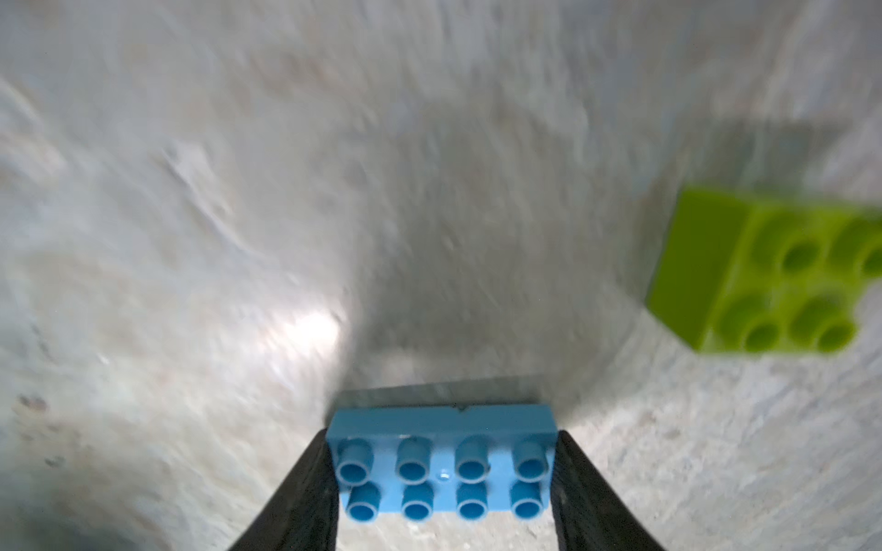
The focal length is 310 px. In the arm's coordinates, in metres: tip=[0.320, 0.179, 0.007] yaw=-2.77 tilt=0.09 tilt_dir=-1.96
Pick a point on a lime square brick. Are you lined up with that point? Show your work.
Lime square brick: pixel (763, 272)
Spot straight below the gripper: (451, 448)
Error right in the image ≈ 0.064 m
Error up in the image ≈ 0.059 m
Image right, in the arm's axes = (cos(yaw), sin(yaw)) = (cos(-2.77), sin(-2.77)) = (-0.932, -0.363)
Image up, in the arm's axes = (-sin(yaw), cos(yaw)) = (0.363, -0.932)
Move = error right · image right + error up · image up = 0.064 · (-0.932, -0.363) + 0.059 · (0.363, -0.932) = (-0.038, -0.078) m
Target = tip + move = (0.320, 0.179) + (-0.038, -0.078) = (0.282, 0.101) m
Length of the move = √((-0.038)² + (-0.078)²) = 0.087 m
Lined up (within 0.02 m)? 0.087 ≥ 0.02, so no
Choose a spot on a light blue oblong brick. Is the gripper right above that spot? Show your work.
Light blue oblong brick: pixel (441, 457)
Spot straight below the gripper: (451, 448)
Error right in the image ≈ -0.003 m
Error up in the image ≈ 0.003 m
Image right, in the arm's axes = (cos(yaw), sin(yaw)) = (cos(-2.77), sin(-2.77)) = (-0.932, -0.363)
Image up, in the arm's axes = (-sin(yaw), cos(yaw)) = (0.363, -0.932)
Move = error right · image right + error up · image up = -0.003 · (-0.932, -0.363) + 0.003 · (0.363, -0.932) = (0.004, -0.002) m
Target = tip + move = (0.320, 0.179) + (0.004, -0.002) = (0.324, 0.177) m
Length of the move = √(0.004² + (-0.002)²) = 0.004 m
Lined up (within 0.02 m)? 0.004 < 0.02, so yes
